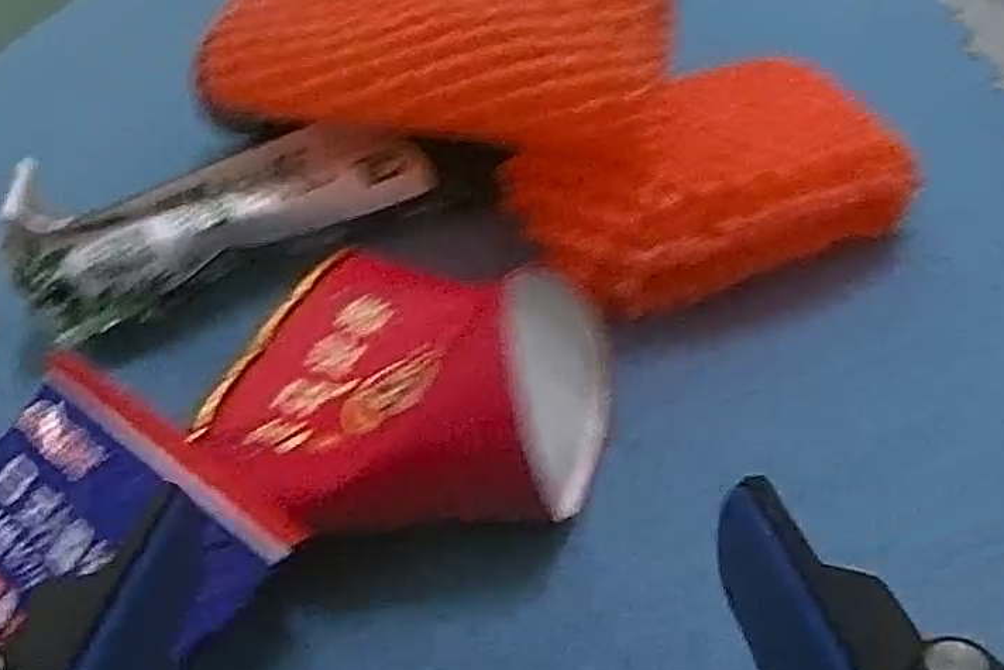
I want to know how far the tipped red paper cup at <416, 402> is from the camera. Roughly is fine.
0.16 metres
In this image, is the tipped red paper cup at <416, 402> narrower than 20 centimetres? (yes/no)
yes
